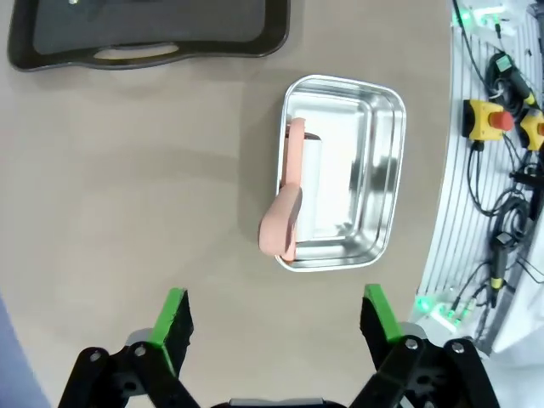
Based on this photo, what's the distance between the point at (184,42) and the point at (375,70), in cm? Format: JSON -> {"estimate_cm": 20.9}
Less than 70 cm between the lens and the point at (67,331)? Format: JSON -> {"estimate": true}
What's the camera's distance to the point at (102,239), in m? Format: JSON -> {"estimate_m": 0.299}
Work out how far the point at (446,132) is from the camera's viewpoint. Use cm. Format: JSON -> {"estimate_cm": 35.9}
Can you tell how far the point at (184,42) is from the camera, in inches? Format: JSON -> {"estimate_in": 10.2}
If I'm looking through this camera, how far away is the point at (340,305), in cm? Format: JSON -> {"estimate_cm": 39.6}
